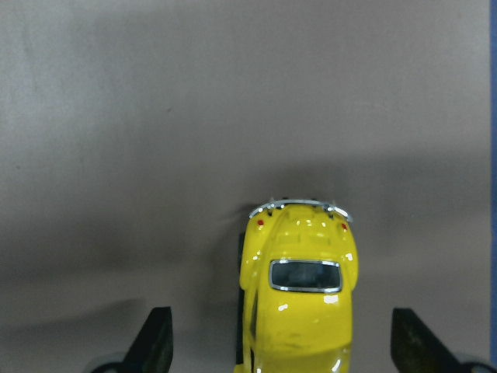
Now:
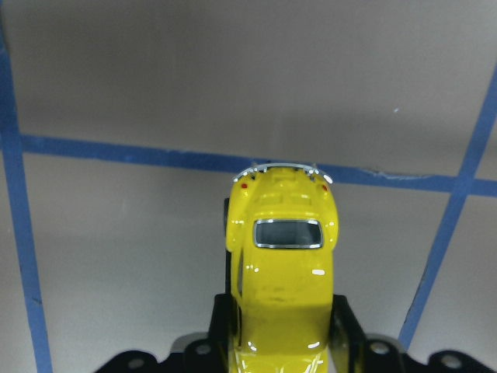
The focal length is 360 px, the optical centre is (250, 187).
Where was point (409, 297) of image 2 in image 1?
out of view
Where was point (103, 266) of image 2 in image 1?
out of view
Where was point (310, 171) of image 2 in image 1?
moved
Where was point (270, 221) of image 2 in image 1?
moved
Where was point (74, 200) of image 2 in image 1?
out of view
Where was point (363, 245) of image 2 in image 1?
out of view
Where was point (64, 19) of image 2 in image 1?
out of view
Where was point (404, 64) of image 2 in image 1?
[365, 332]
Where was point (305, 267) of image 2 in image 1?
moved
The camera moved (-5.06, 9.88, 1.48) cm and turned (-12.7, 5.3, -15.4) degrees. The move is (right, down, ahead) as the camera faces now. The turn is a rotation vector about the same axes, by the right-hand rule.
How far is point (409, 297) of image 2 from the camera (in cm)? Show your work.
In image 1: out of view, so can't triangulate
Depth ≈ 23.0 cm
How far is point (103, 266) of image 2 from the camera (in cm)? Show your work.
In image 1: out of view, so can't triangulate
Depth ≈ 21.2 cm
